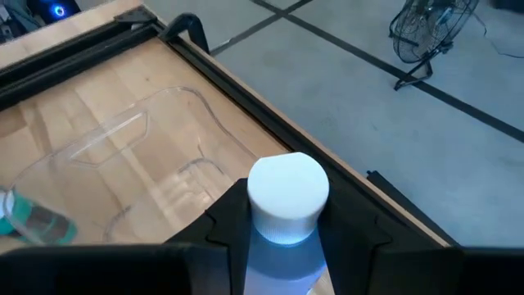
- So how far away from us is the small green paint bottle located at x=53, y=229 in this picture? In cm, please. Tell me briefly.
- Approximately 25.9 cm.
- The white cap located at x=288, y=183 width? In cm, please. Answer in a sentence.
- That'd be about 2.5 cm.
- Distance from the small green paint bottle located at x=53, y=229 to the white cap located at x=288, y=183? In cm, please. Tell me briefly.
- Looks like 28.2 cm.
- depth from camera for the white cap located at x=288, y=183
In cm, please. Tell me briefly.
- Roughly 8.8 cm.
